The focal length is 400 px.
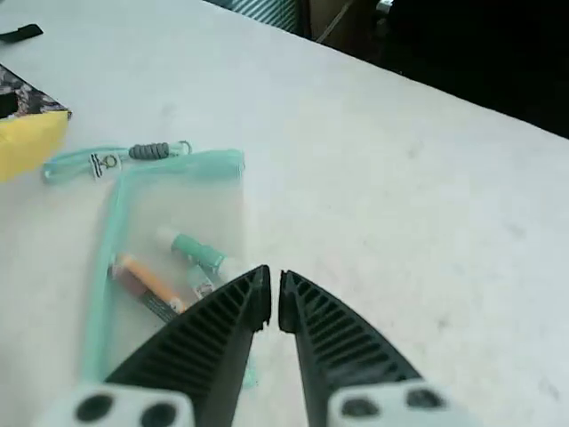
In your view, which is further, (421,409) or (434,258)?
(434,258)

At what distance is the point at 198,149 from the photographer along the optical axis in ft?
1.355

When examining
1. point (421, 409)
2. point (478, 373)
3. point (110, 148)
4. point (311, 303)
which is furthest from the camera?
point (110, 148)

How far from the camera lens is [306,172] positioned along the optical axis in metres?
0.395

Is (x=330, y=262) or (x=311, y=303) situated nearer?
(x=311, y=303)

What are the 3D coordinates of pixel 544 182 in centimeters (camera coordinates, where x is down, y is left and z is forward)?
(-2.9, -23.9, 38.2)

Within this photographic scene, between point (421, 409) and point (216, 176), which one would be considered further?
point (216, 176)

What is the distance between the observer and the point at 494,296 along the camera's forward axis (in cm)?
32.8

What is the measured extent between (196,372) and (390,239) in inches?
11.44

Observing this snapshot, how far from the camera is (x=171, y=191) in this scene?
15.24 inches

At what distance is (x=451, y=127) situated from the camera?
1.374 ft

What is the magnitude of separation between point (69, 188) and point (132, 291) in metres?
0.137

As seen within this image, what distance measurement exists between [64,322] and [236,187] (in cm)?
18.3

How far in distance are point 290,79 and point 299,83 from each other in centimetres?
1.2

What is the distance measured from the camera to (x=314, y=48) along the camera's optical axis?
0.489 m

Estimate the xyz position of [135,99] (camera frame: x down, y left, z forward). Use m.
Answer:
(-0.128, 0.176, 0.452)

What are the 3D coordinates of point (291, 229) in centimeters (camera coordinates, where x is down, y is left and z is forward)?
(1.5, 0.1, 36.3)

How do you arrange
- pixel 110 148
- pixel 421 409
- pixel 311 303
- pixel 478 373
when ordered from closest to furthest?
1. pixel 421 409
2. pixel 311 303
3. pixel 478 373
4. pixel 110 148

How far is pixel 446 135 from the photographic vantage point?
1.359 ft

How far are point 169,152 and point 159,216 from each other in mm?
71

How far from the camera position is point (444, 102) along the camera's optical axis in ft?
1.433

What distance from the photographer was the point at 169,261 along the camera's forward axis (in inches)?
13.77

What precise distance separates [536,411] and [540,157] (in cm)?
23.7
